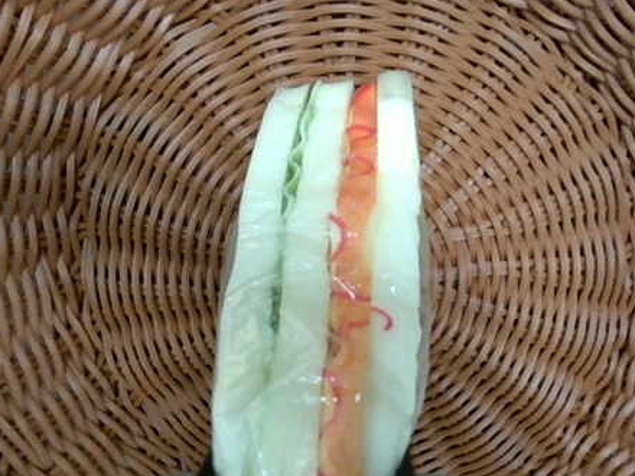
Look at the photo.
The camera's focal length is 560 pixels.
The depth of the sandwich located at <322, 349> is 0.127 meters.
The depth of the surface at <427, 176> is 0.209 meters.
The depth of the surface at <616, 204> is 0.203 meters.
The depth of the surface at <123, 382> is 0.231 meters.
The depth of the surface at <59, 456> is 0.210 meters.
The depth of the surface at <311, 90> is 0.181 meters.
